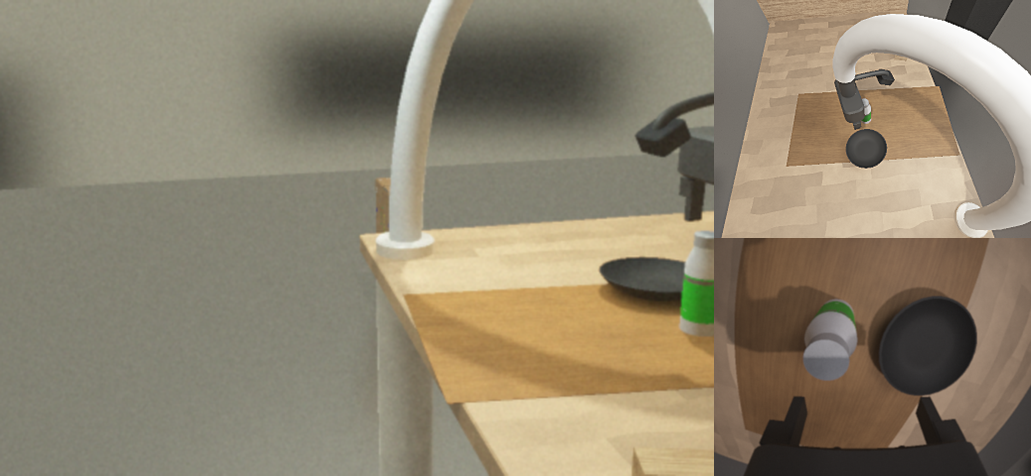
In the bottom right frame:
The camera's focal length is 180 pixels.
A straight line from the bowl @ column 928, row 346 to pixel column 834, row 420 would be 0.195 m long.
Depth-wise, of the bowl @ column 928, row 346 and pixel column 828, row 248, the nearer is pixel column 828, row 248.
The Euclidean distance from pixel column 765, row 269 to the bottle @ column 828, row 345 measures 0.153 m.
The distance between the lens and pixel column 765, row 269 is 0.171 m.
In this image, pixel column 751, row 295 is behind the bottle @ column 828, row 345 by roughly 0.075 m.
The distance from the camera to pixel column 834, row 420 is 0.293 m.
The real-world distance between pixel column 828, row 248 and pixel column 833, row 329 is approximately 0.117 m.
